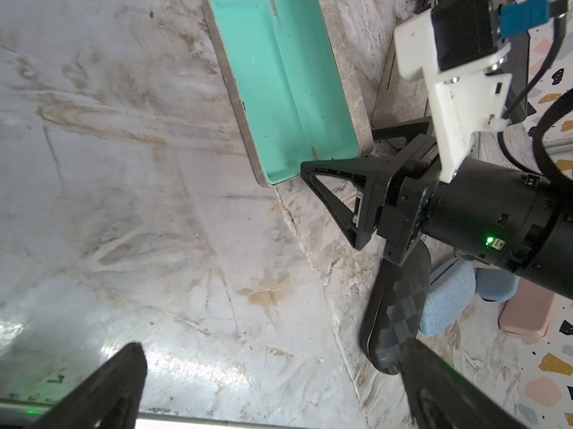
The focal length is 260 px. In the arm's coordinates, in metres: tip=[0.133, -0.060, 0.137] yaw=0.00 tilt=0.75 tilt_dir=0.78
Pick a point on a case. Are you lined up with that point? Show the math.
Case: at (284, 85)
Where the gripper would land if lowered straight down: (180, 280)
Offset right in the image: about 0.100 m
Offset up in the image: about 0.170 m
Image right, in the arm's axes = (cos(yaw), sin(yaw)) = (cos(0.00), sin(0.00)) = (1.000, 0.000)
Image up, in the arm's axes = (-sin(yaw), cos(yaw)) = (0.000, 1.000)
Move = offset right * image right + offset up * image up = 0.100 * (1.000, 0.000) + 0.170 * (0.000, 1.000) = (0.100, 0.170) m
New position = tip + move = (0.133, -0.060) + (0.100, 0.170) = (0.233, 0.110) m
Distance to move = sqrt(0.100^2 + 0.170^2) = 0.197 m
Lined up (within 0.02 m)? 0.197 >= 0.02, so no
